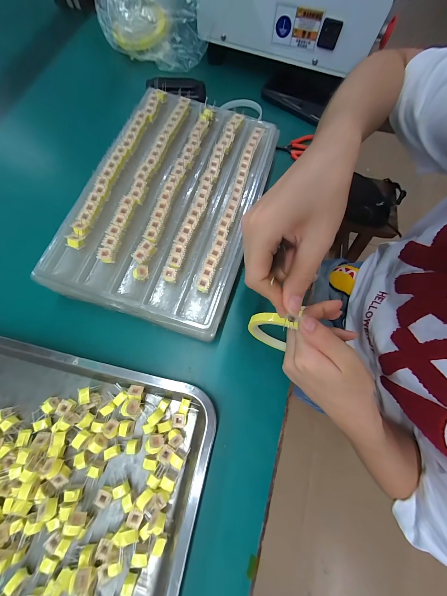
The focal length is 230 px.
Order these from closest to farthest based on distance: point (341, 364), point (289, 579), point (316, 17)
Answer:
point (341, 364)
point (316, 17)
point (289, 579)

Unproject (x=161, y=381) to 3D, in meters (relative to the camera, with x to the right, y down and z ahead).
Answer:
(-0.073, 0.098, 0.267)

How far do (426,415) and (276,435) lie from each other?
162 millimetres

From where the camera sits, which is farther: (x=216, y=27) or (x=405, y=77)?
(x=216, y=27)

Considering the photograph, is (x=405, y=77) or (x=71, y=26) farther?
(x=71, y=26)

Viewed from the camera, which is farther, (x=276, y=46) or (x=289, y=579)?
(x=289, y=579)

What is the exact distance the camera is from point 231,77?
0.449 m

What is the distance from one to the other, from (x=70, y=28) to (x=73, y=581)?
89.2cm

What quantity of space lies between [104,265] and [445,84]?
39.6 centimetres

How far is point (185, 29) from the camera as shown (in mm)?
426

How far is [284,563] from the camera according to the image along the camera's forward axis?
32.28 inches

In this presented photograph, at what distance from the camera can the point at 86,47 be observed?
18.41 inches

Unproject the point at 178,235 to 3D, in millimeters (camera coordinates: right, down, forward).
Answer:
(-53, -74, 269)

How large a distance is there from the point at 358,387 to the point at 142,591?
0.955 feet

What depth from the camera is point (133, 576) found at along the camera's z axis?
22.0 centimetres

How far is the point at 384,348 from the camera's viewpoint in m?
0.306

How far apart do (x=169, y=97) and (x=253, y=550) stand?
0.580m

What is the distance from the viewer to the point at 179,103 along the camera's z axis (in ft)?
1.076

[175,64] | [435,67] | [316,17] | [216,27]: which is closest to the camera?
[435,67]

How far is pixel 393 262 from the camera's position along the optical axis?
35.0 centimetres

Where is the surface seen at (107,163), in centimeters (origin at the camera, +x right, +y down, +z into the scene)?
(-14.7, -17.0, 28.8)

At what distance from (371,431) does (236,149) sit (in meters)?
0.385

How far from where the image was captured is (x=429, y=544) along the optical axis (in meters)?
0.262
